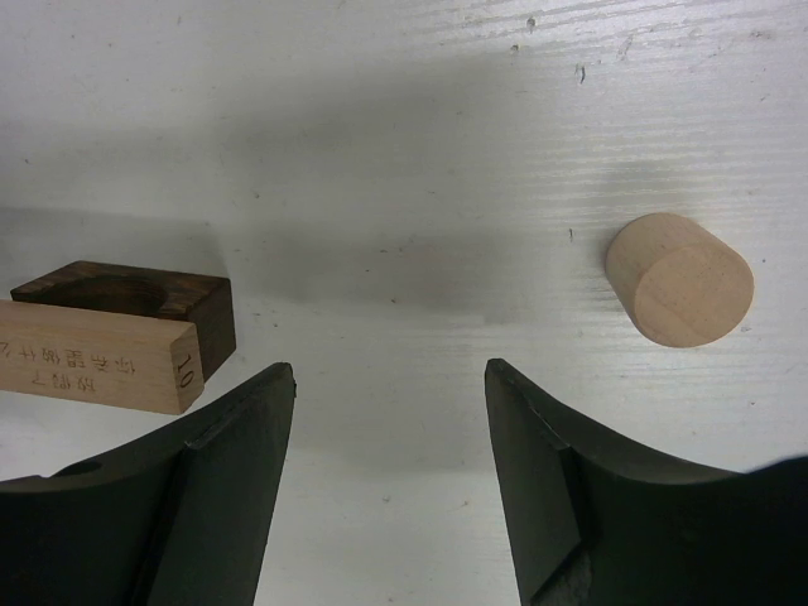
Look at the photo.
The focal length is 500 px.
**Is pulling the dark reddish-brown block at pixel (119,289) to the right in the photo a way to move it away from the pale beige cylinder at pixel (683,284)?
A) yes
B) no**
B

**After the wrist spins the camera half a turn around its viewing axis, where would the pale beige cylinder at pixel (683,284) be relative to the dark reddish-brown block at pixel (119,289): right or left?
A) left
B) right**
A

